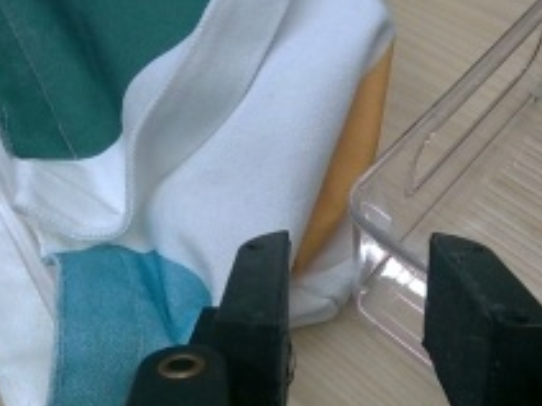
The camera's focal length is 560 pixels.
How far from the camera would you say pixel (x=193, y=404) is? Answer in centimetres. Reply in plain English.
6.3 cm, roughly.
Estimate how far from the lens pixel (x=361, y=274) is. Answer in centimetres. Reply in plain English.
Estimated at 20.9 cm.
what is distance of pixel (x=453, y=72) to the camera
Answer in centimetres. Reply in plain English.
I'd estimate 27.4 cm.
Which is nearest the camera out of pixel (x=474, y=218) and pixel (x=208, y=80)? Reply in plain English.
Pixel (x=208, y=80).
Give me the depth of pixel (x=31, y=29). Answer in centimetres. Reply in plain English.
Around 25.9 cm.
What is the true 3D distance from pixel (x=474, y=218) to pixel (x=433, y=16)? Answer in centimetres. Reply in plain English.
Approximately 12.6 cm.
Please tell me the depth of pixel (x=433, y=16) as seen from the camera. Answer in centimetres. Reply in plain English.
About 29.7 cm from the camera.
